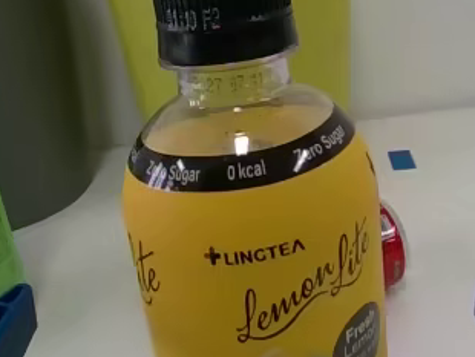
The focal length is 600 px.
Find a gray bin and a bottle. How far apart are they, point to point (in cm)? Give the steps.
Gray bin: at (5, 8), depth ≈ 42.1 cm
Bottle: at (255, 236), depth ≈ 12.1 cm
Gap in the image plane ≈ 20.4 cm
Depth gap = 42.1 − 12.1 = 30.0 cm
Straight-line distance = √(gap in the image plane² + depth gap²) = √(20.4² + 30.0²) = 36.3 cm
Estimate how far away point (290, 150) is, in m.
0.12
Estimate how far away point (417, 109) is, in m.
0.61
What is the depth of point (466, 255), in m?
0.37
